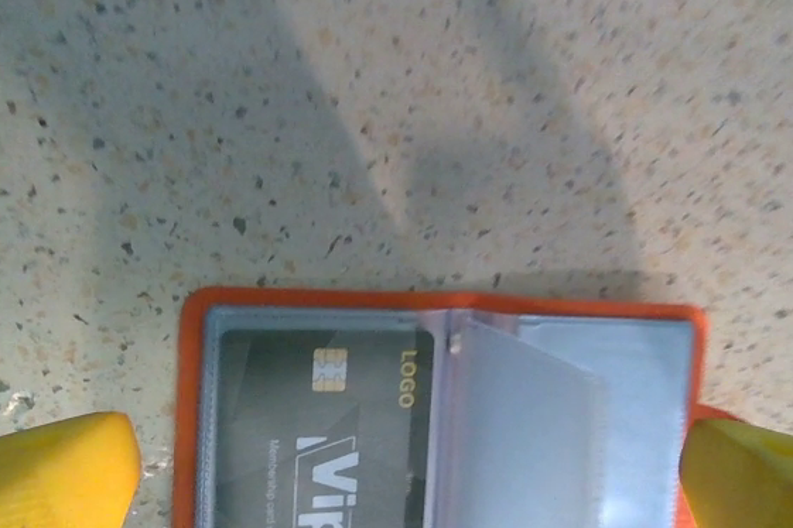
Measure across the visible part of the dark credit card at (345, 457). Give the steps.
Real size: about 5.6 cm
Edges: (217, 454), (426, 459)
Size in the image = sqrt((426 - 217)^2 + (459 - 454)^2) = 209 px
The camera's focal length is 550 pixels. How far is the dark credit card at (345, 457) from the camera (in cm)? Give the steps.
Depth = focal length * real size / size in the image = 550 * 5.6 / 209 = 14.7 cm
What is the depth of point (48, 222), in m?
0.13
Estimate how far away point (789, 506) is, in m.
0.07
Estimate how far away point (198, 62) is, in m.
0.14
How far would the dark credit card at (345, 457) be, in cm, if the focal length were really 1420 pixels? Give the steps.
Depth = focal length * real size / size in the image = 1420 * 5.6 / 209 = 38.0 cm
